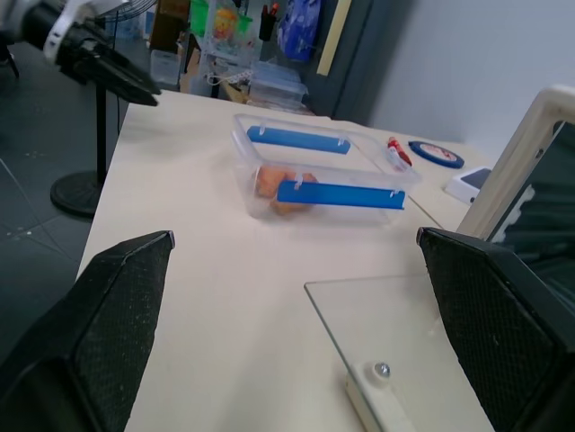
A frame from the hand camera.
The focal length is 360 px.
[request] What is the depth separation between point [556, 373] and point [140, 316], the farther of the two?
[reply] about 21 mm
[request] Give me the depth of point [421, 209].
[reply] about 484 mm
[request] Depth-wise, which is further back, point [303, 363] or the container near [319, 175]?
[reply] the container near [319, 175]
[request] Which is farther from the spot the photo was taken from, point [360, 375] or point [106, 70]?
[reply] point [106, 70]
[request] If I'm looking through this camera, how far away is point [119, 396]?
[reply] about 65 mm
